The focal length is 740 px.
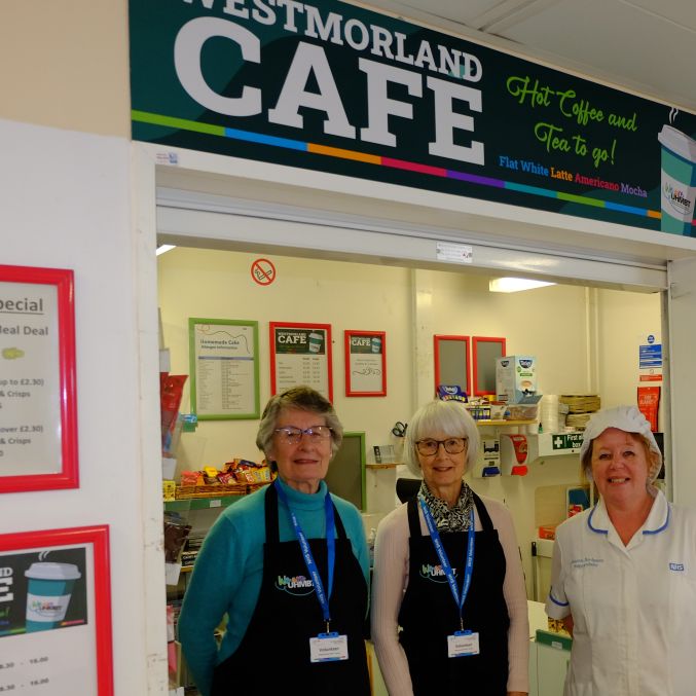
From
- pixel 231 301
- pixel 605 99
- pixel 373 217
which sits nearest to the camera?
pixel 373 217

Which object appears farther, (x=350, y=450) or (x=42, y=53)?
(x=350, y=450)

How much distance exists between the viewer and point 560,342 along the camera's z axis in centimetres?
623

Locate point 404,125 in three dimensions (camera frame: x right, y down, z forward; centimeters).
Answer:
(14, -55, 184)

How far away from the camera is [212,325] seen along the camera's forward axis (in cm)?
459

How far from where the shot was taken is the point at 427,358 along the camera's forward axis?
17.6 feet

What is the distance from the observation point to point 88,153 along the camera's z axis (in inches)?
54.9

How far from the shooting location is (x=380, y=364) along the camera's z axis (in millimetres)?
5238

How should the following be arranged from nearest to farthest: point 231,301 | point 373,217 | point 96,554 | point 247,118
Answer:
point 96,554 → point 247,118 → point 373,217 → point 231,301

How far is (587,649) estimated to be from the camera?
7.02 ft

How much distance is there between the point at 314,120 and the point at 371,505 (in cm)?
383

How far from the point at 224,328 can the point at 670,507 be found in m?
3.04

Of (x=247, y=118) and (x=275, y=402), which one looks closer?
(x=247, y=118)

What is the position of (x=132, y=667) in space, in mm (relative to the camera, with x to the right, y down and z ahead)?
(-407, 603, 1388)

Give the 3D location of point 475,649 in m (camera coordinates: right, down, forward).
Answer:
(0.37, 0.88, 2.14)

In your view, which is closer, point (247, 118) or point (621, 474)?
point (247, 118)

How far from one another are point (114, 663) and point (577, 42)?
195cm

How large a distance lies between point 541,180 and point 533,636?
8.25 ft

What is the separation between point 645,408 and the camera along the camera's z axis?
5.62 meters

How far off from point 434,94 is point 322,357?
3184 millimetres

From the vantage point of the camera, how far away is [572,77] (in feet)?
7.32

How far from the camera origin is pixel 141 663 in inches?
55.1

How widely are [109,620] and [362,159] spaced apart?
1131 mm
